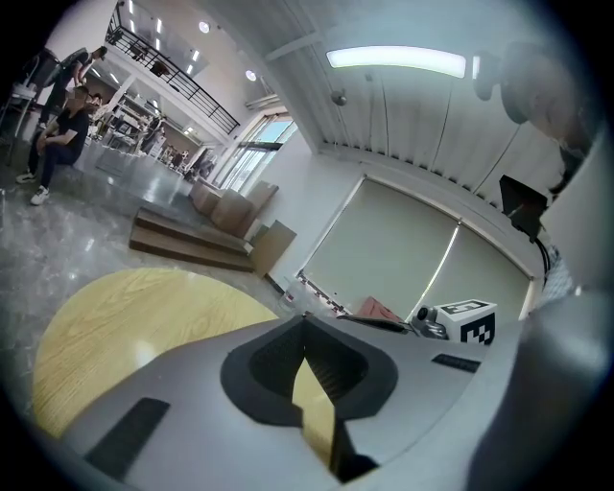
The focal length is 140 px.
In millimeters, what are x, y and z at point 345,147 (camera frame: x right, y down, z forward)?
(787, -1868, 2348)

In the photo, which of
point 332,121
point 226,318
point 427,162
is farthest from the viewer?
point 332,121

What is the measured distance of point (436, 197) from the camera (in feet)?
5.512

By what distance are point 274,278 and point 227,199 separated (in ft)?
5.381

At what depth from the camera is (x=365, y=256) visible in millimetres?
2063

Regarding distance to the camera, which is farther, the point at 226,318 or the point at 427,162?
the point at 427,162

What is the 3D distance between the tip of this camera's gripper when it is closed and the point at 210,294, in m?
0.384

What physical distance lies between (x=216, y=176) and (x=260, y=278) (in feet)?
15.011

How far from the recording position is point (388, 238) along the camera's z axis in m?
1.986

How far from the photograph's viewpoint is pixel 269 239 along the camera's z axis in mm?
2625

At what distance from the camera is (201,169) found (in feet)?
13.396

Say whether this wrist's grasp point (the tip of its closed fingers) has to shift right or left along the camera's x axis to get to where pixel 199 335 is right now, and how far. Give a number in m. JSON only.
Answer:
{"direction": "left", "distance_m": 0.225}

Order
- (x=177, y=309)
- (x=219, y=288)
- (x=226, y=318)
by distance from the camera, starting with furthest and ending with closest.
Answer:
(x=219, y=288) → (x=226, y=318) → (x=177, y=309)

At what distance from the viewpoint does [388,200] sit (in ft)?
6.873

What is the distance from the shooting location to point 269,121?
14.711 feet

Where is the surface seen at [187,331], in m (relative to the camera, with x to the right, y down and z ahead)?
(-0.235, 0.172, 0.221)

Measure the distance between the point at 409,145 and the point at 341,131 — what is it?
1.154 meters

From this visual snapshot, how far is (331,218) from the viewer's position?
2.298m

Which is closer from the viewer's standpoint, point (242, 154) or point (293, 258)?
point (293, 258)

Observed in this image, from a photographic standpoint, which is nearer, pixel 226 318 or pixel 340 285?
pixel 226 318

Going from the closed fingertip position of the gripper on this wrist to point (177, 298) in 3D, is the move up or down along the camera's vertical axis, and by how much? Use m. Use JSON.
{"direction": "down", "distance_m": 0.069}

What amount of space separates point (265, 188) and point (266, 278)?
177.9 centimetres

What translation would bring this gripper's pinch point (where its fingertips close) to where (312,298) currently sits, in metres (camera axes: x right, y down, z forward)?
(0.108, 0.660, 1.804)

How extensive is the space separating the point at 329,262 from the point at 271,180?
7.227 feet

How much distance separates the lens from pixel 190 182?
413.0 cm

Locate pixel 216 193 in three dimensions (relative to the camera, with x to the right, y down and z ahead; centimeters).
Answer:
(-173.7, -106.6, 253.7)

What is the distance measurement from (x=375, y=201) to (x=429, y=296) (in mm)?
1647
